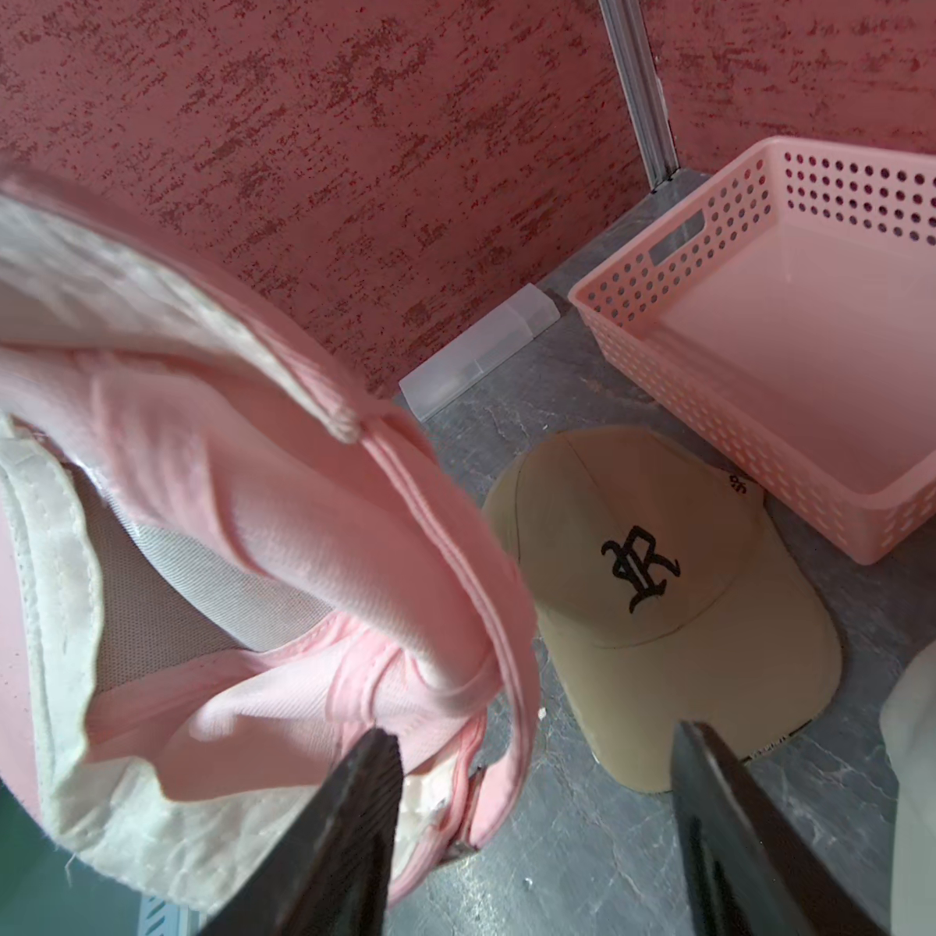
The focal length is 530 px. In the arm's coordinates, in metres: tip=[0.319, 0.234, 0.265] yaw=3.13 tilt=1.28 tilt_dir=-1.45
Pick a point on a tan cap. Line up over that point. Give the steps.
Tan cap: at (648, 583)
Spot straight below the gripper: (746, 930)
Offset right in the picture ≈ -0.008 m
Offset up in the picture ≈ 0.147 m
Picture right, in the arm's axes = (cos(yaw), sin(yaw)) = (cos(3.13), sin(3.13)) = (-1.000, 0.012)
Picture up, in the arm's axes = (-sin(yaw), cos(yaw)) = (-0.012, -1.000)
Move = offset right × picture right + offset up × picture up = -0.008 × (-1.000, 0.012) + 0.147 × (-0.012, -1.000) = (0.006, -0.147) m
New position = tip + move = (0.319, 0.234) + (0.006, -0.147) = (0.325, 0.087) m
Length of the move = √(0.006² + (-0.147)²) = 0.147 m
Lined up already (within 0.02 m)? 0.147 ≥ 0.02, so no
